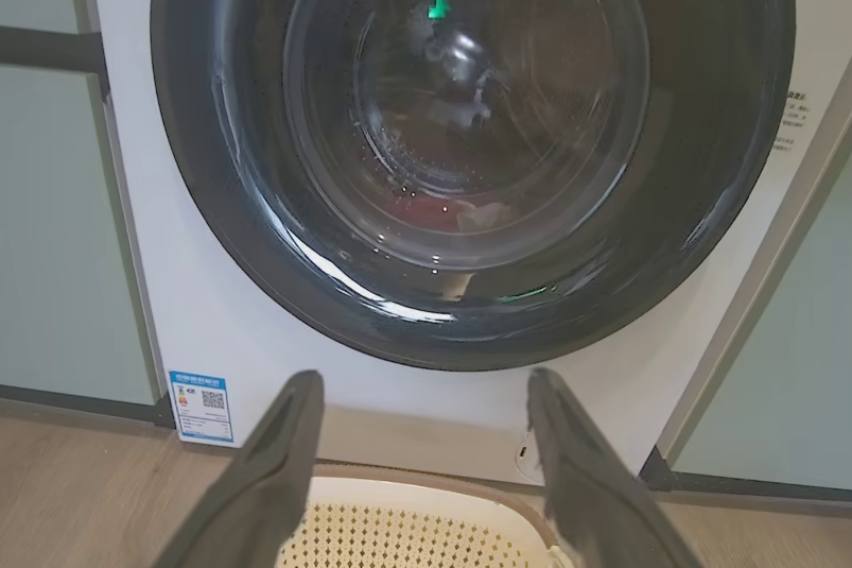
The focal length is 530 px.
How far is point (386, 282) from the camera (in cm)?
52.3
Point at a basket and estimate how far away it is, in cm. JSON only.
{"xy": [401, 539], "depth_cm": 57.3}
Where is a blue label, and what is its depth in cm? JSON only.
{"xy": [201, 408], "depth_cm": 66.9}
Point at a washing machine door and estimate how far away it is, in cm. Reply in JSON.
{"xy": [719, 169], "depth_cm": 42.9}
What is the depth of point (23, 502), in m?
0.638
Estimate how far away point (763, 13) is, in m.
0.370
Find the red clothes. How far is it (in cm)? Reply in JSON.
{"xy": [433, 209], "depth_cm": 51.5}
